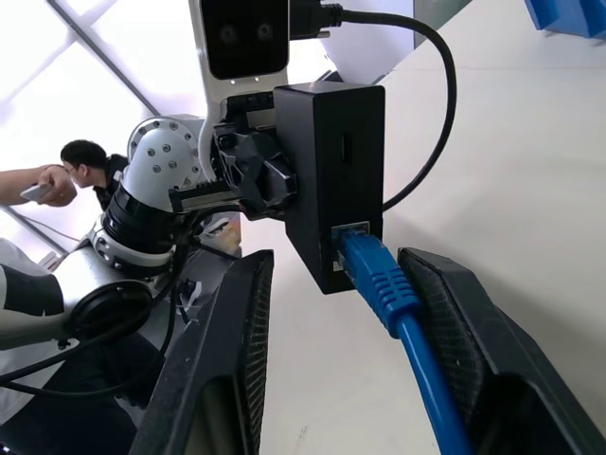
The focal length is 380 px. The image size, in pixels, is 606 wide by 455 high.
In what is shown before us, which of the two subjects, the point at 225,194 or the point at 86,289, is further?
the point at 86,289

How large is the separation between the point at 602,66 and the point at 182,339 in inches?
16.05

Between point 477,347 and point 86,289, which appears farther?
point 86,289

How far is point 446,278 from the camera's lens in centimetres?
7.5

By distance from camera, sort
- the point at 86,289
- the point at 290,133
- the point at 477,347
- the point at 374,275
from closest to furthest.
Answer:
the point at 477,347, the point at 374,275, the point at 290,133, the point at 86,289

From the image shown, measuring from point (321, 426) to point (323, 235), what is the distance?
0.169m

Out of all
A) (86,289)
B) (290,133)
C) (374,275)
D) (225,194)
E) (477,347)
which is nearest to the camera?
(477,347)

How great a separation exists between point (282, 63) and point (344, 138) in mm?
97

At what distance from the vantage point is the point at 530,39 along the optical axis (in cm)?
42.5

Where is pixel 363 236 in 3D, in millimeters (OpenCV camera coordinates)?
(19, 3, 111)

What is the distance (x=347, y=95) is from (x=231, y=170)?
71 millimetres

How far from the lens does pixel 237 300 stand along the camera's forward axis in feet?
0.236

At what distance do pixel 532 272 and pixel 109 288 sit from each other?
0.292 m

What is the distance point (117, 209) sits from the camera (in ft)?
0.923

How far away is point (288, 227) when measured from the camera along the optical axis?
0.465 feet

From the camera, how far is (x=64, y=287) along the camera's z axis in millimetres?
286

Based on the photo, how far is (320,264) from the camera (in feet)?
0.392

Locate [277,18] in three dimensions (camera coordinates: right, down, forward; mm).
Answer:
(-9, -97, 171)

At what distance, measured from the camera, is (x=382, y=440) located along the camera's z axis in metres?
0.204

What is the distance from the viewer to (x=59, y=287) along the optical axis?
28.4 centimetres

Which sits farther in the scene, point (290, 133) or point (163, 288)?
point (163, 288)

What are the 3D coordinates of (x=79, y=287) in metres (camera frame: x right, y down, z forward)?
(-0.167, 0.046, 0.281)
